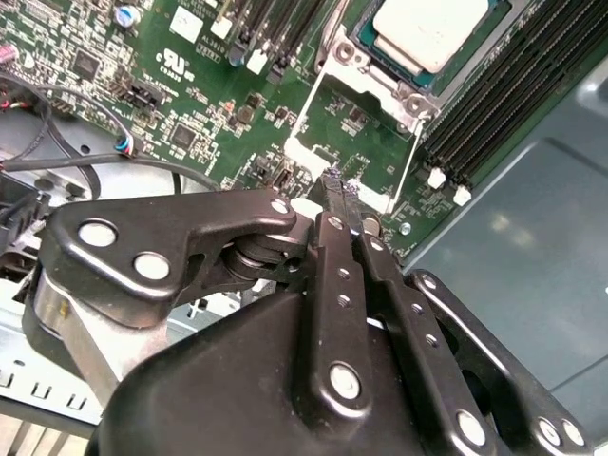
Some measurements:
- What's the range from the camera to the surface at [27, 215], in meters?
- ~0.170 m
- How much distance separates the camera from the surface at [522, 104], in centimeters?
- ~20.4 cm
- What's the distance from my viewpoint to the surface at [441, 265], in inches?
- ~9.0 in
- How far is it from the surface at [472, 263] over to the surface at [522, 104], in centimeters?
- ~9.1 cm
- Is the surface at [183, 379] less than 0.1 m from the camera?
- Yes
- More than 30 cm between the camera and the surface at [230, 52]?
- No
